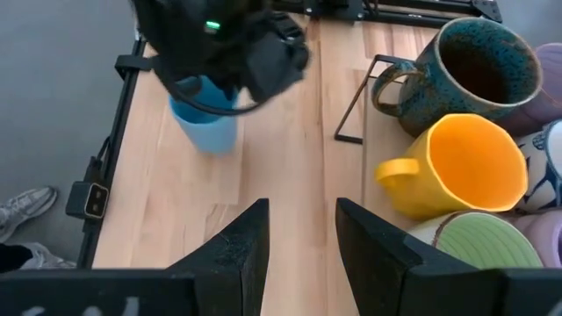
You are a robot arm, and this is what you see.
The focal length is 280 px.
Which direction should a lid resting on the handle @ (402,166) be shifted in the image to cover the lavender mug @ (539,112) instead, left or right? Right.
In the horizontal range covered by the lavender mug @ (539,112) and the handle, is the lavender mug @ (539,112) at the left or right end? Right.
